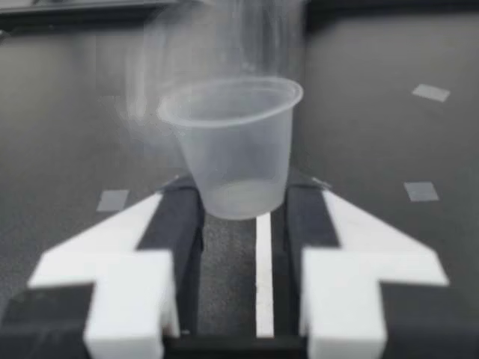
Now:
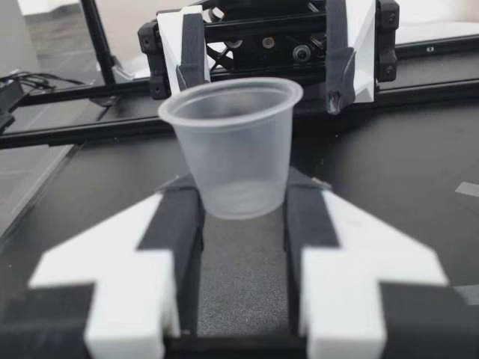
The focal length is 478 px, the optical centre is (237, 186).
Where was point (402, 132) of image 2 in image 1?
[363, 35]
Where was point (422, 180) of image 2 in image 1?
[381, 83]
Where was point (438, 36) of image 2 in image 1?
out of view
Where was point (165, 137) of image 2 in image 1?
[106, 28]
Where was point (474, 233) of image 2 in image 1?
[429, 136]
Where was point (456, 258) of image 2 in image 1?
[410, 159]
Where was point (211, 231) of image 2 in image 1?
[154, 125]
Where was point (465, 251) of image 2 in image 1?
[420, 153]
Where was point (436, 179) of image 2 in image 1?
[395, 82]
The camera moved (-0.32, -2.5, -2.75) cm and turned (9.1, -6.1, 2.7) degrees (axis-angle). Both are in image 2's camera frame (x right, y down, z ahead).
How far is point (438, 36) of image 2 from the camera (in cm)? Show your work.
Same point in image 1: out of view, so can't triangulate
Estimated depth ≈ 70.7 cm
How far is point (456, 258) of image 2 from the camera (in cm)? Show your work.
Same point in image 1: (410, 159)
Lens distortion: small
Without the rotation = (410, 159) rotated by (-9.1, 6.1, -2.7) degrees = (471, 226)
Parallax in y = 226 − 258 = -32 px
Pixels from centre = 226 − 186 = 40 px
Depth = (focal length × move down − pixels from centre × move ahead) ÷ parallax = (478 × (-2.5) − 40 × (-2.75)) ÷ (-32) = (-1195 − (-110)) ÷ (-32) = -1085 ÷ (-32) = 33.9 cm
